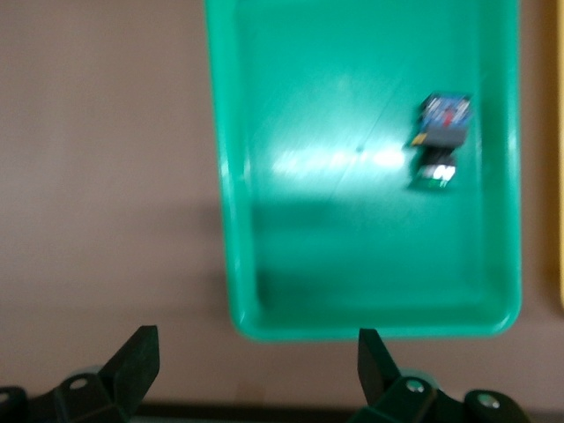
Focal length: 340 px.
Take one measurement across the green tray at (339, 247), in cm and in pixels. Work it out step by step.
Physical size ≈ 25.2 cm
Edge pixels: (220, 170), (518, 166)
Size in pixels = √((518 − 220)² + (170 − 166)²) = 298 px
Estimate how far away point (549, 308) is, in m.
0.304
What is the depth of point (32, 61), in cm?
33.8
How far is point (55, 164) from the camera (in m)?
0.345
